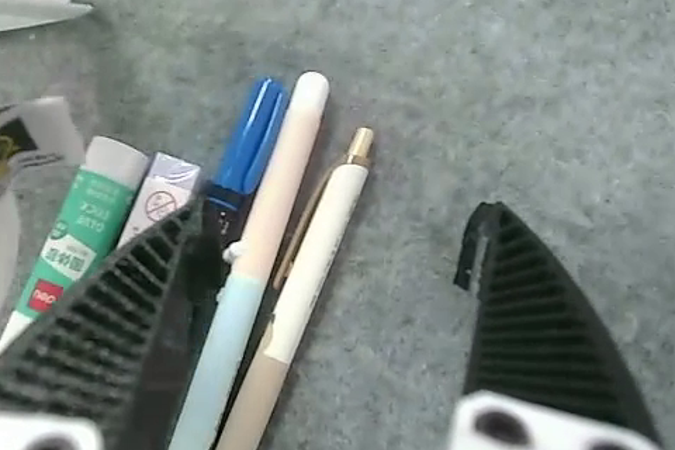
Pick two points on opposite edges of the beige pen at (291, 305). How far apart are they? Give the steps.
Physical size ≈ 1.0 cm
Opposite edges: (278, 300), (310, 314)
Size in pixels = √((310 − 278)² + (314 − 300)²) = 35 px
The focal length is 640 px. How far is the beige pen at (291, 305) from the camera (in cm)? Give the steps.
Depth = focal length × physical size / size in pixels = 640 × 1.0 / 35 = 18.3 cm
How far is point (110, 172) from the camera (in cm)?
20.2
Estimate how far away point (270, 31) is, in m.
0.227
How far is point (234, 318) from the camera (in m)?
0.192
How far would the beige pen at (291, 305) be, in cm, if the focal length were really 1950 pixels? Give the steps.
Depth = focal length × physical size / size in pixels = 1950 × 1.0 / 35 = 55.7 cm
